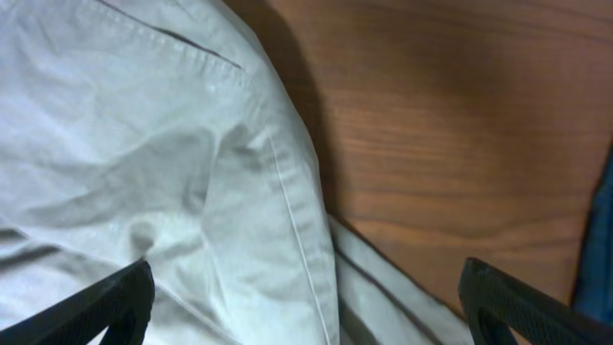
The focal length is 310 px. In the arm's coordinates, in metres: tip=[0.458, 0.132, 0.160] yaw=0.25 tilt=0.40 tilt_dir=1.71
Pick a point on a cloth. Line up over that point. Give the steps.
Cloth: at (158, 172)
Spot straight below the gripper: (295, 208)
Offset right in the picture ≈ -0.114 m
Offset up in the picture ≈ 0.028 m
Picture right, in the arm's axes = (cos(yaw), sin(yaw)) = (cos(0.25), sin(0.25)) = (0.969, 0.247)
Picture up, in the arm's axes = (-sin(yaw), cos(yaw)) = (-0.247, 0.969)
Move = offset right × picture right + offset up × picture up = -0.114 × (0.969, 0.247) + 0.028 × (-0.247, 0.969) = (-0.117, -0.001) m
Goal = tip + move = (0.458, 0.132) + (-0.117, -0.001) = (0.341, 0.131) m
Length of the move = √((-0.117)² + (-0.001)²) = 0.117 m
Already lined up (within 0.02 m)? 0.117 ≥ 0.02, so no
